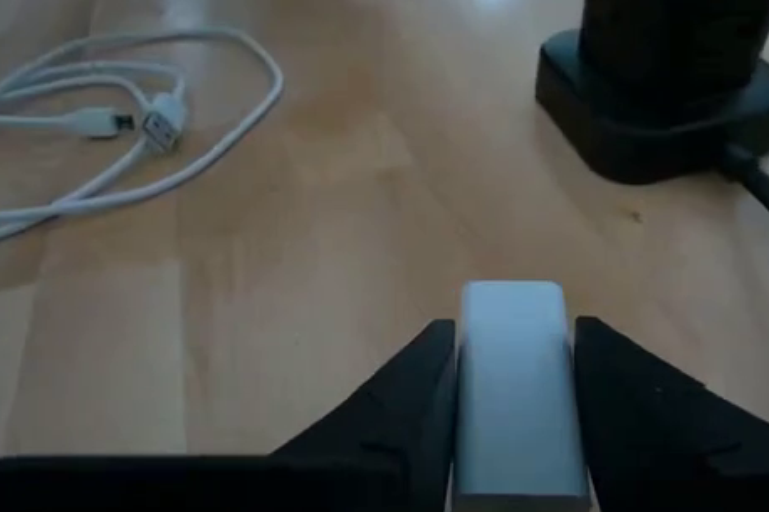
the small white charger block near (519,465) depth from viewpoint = 8.1 cm
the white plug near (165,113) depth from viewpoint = 21.7 cm
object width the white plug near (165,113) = 1.5 cm
